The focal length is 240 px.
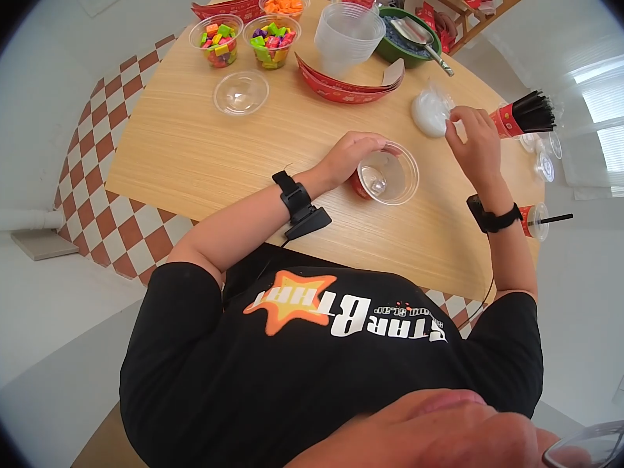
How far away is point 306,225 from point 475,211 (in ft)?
0.977

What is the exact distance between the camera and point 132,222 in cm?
101.1

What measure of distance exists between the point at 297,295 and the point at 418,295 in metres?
0.159

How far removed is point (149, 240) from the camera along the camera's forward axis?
102.3 centimetres

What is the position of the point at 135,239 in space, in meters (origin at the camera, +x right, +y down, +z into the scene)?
(-0.924, 0.021, 1.010)

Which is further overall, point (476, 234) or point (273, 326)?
point (476, 234)

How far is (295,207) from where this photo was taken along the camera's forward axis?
0.348m

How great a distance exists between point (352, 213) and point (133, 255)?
1198mm

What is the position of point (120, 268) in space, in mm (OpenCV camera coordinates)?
(-1086, 186, 1025)

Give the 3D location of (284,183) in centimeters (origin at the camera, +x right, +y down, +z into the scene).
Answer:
(-3.9, -7.1, 33.4)

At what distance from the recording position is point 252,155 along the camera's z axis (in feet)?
1.239

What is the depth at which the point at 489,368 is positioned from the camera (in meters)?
0.170

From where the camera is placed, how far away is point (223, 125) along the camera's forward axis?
36.5cm

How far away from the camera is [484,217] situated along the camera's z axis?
319 mm

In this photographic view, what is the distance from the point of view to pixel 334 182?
334 mm

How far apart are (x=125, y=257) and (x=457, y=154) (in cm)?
145.9

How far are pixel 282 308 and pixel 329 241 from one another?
0.194 metres

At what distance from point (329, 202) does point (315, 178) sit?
7.8 centimetres

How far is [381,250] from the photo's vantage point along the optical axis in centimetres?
42.3
